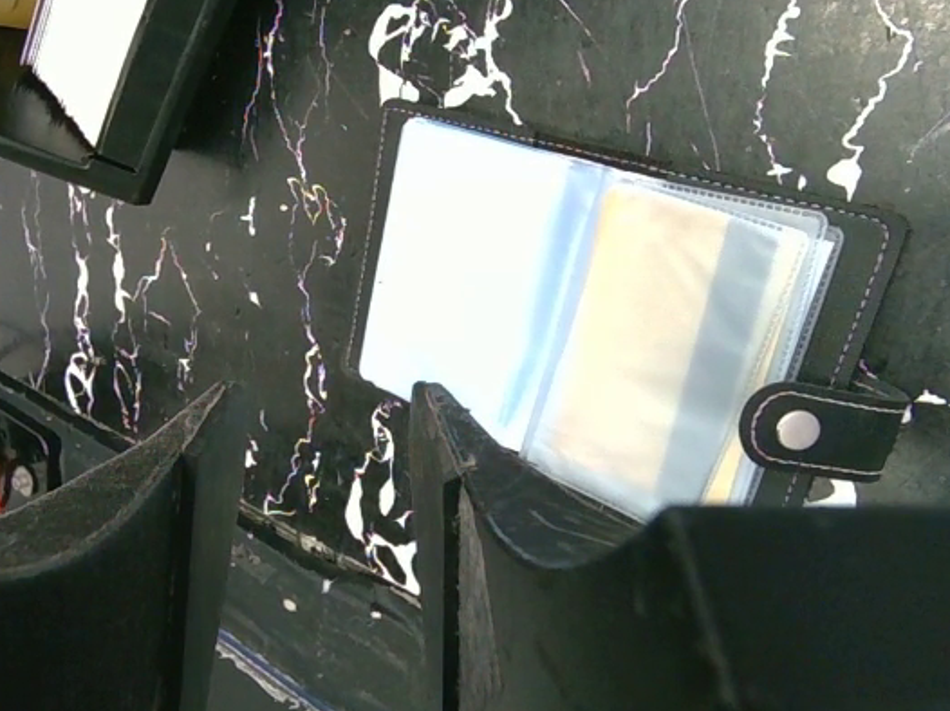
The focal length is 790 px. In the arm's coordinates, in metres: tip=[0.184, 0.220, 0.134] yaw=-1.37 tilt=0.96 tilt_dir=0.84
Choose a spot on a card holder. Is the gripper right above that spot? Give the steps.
Card holder: pixel (508, 215)
Going straight down, the gripper lands at: (578, 319)
Error right in the image ≈ -0.023 m
Error up in the image ≈ 0.030 m
Image right, in the arm's axes = (cos(yaw), sin(yaw)) = (cos(-1.37), sin(-1.37)) = (0.199, -0.980)
Image up, in the arm's axes = (-sin(yaw), cos(yaw)) = (0.980, 0.199)
Move = error right × image right + error up × image up = -0.023 × (0.199, -0.980) + 0.030 × (0.980, 0.199) = (0.025, 0.029) m
New position = tip + move = (0.184, 0.220) + (0.025, 0.029) = (0.209, 0.249) m
Length of the move = √(0.025² + 0.029²) = 0.038 m
Lined up (within 0.02 m)? 0.038 ≥ 0.02, so no
